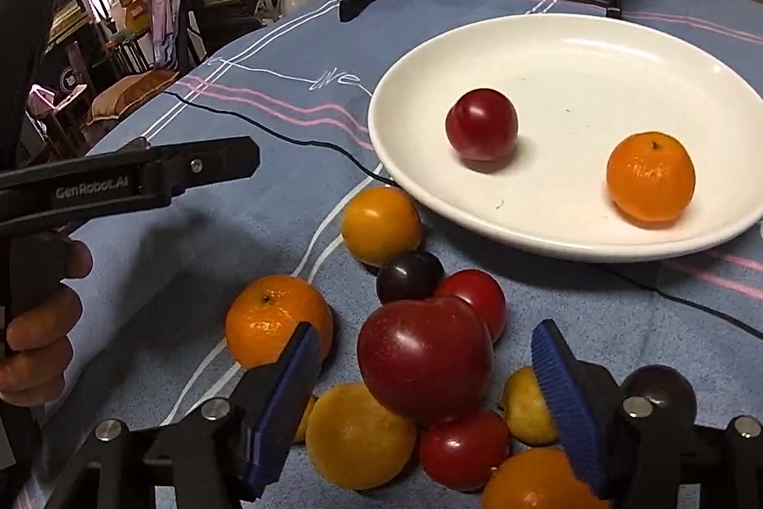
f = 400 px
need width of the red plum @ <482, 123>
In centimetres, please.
Roughly 3.8 centimetres.
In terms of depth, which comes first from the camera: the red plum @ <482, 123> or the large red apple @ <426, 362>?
The large red apple is in front.
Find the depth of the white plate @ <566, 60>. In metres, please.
Somewhere near 0.285 metres.
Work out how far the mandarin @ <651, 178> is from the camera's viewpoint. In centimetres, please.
Approximately 15.6 centimetres.
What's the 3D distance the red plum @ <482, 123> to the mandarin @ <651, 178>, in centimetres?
8.7 centimetres
